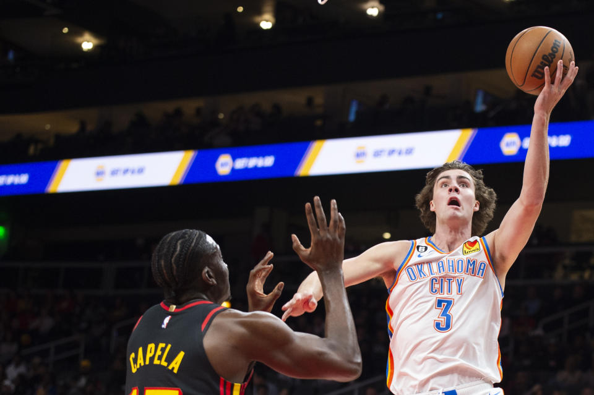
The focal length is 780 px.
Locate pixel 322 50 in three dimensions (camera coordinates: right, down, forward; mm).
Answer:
(639, -3755, 19859)

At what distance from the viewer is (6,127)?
86.1 ft

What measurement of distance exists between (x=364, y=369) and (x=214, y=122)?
8011mm

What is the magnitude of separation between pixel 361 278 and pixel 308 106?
58.1 ft

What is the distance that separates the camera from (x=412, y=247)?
431cm

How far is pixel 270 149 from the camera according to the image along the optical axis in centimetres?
1681

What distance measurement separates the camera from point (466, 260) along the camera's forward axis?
160 inches

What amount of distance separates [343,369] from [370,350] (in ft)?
35.9

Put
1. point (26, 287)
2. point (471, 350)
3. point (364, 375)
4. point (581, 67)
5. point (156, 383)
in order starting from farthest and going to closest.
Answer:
point (26, 287)
point (581, 67)
point (364, 375)
point (471, 350)
point (156, 383)

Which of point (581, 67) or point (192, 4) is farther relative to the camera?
point (192, 4)

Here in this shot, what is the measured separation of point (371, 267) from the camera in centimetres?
425

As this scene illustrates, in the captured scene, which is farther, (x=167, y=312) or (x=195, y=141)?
(x=195, y=141)

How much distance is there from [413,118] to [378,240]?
5293 mm

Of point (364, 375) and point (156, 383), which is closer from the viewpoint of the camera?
point (156, 383)

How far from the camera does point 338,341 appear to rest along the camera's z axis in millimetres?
2730

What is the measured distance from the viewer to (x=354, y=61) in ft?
63.4

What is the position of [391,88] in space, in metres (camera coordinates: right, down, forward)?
(2.54, -2.95, 20.97)

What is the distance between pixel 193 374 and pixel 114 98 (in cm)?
2030

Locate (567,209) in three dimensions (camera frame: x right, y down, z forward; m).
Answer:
(6.92, 0.32, 19.95)

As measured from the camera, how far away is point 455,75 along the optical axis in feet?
64.6

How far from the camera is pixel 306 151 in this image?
53.4 ft

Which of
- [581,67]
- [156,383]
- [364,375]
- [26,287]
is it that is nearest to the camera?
[156,383]

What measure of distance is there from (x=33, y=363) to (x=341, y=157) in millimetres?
7391
